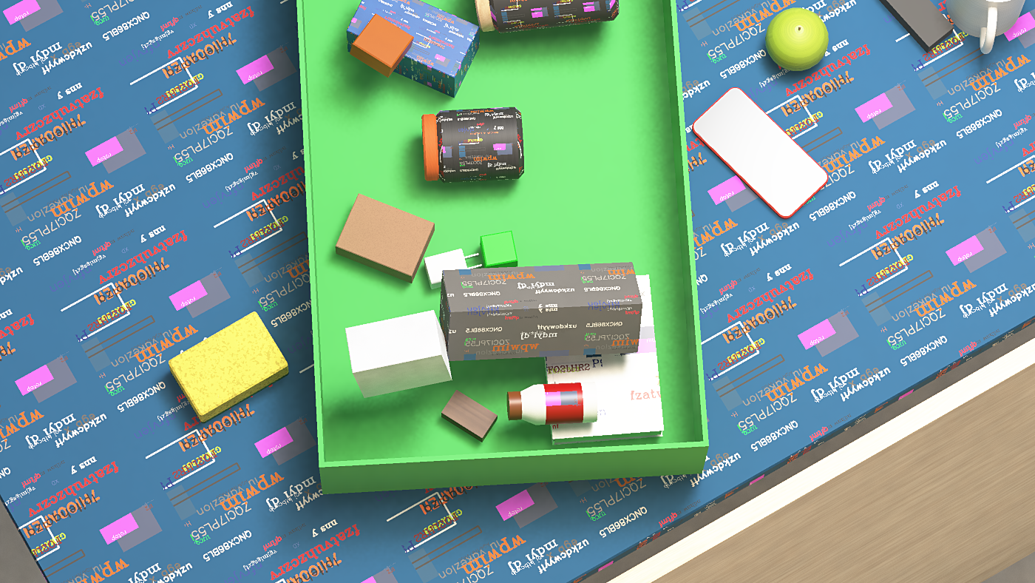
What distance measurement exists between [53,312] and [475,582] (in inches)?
21.07

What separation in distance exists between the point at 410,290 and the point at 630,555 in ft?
2.610

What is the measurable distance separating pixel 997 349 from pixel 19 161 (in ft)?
4.467

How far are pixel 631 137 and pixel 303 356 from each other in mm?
427

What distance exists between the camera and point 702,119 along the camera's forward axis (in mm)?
4512

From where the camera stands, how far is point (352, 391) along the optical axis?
4428 millimetres

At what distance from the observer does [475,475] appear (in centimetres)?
435.9

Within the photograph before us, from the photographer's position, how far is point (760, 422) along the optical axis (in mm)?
4429

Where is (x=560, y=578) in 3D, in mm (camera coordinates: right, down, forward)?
(44, 300, 4379)

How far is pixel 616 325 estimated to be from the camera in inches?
171.28

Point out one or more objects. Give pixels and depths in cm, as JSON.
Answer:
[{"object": "box", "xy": [398, 354], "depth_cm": 427.5}, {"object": "block", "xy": [381, 45], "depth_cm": 443.0}]

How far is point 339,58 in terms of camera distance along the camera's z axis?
4530 millimetres

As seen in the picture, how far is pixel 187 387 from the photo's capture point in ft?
14.403

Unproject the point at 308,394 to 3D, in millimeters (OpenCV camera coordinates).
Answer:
(-221, 109, 4429)

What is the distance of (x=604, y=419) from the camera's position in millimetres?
4397
